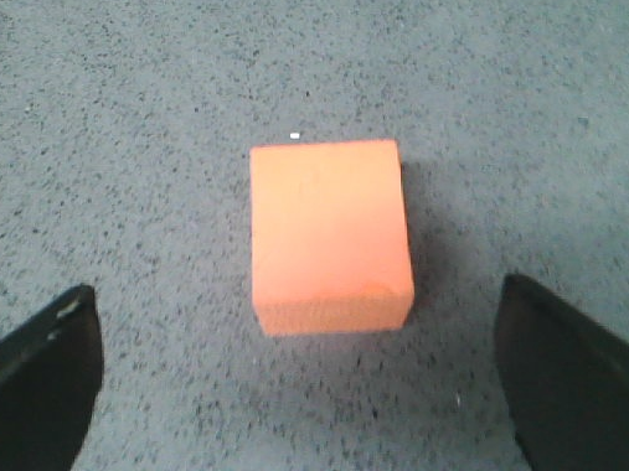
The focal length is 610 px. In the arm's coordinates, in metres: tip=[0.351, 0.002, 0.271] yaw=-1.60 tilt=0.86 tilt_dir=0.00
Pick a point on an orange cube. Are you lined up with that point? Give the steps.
Orange cube: pixel (331, 236)
Going straight down, the gripper lands at: (327, 420)
Offset right in the image ≈ 0.005 m
Offset up in the image ≈ 0.056 m
Image right, in the arm's axes = (cos(yaw), sin(yaw)) = (cos(-1.60), sin(-1.60)) = (-0.029, -1.000)
Image up, in the arm's axes = (-sin(yaw), cos(yaw)) = (1.000, -0.029)
Move = offset right × image right + offset up × image up = 0.005 × (-0.029, -1.000) + 0.056 × (1.000, -0.029) = (0.056, -0.007) m
Target = tip + move = (0.351, 0.002) + (0.056, -0.007) = (0.407, -0.005) m
Distance to move = √(0.056² + (-0.007)²) = 0.056 m
Lined up (within 0.02 m)? 0.056 ≥ 0.02, so no
